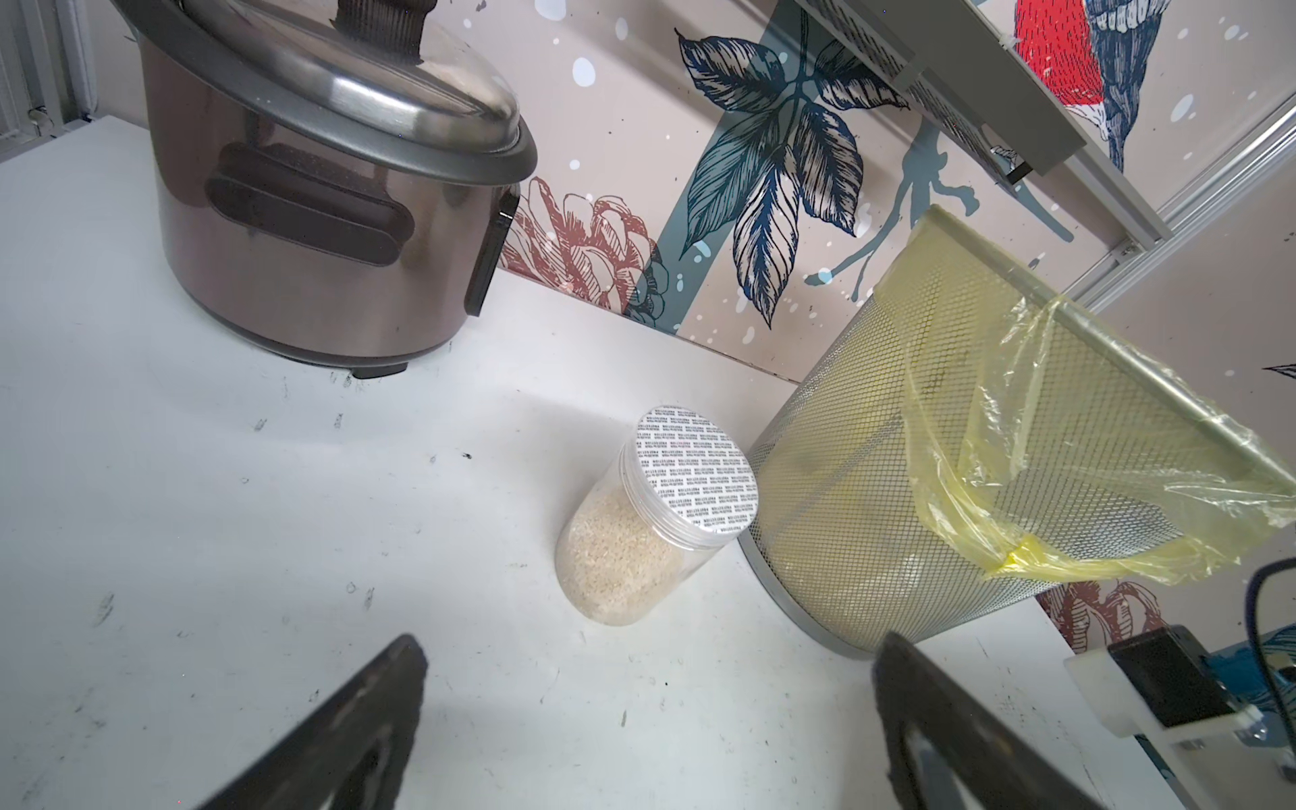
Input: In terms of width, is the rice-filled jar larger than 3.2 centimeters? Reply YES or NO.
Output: YES
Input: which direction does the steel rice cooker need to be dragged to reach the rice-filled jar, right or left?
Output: right
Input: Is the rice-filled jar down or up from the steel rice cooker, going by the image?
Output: down
